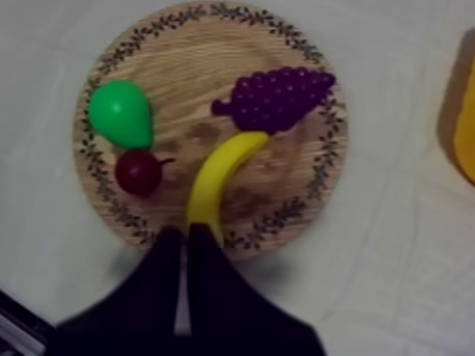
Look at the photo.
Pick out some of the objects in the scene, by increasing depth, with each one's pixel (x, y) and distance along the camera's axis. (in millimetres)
purple grape bunch: [273, 102]; 389 mm
green pear: [119, 110]; 398 mm
round wooden plate: [186, 57]; 460 mm

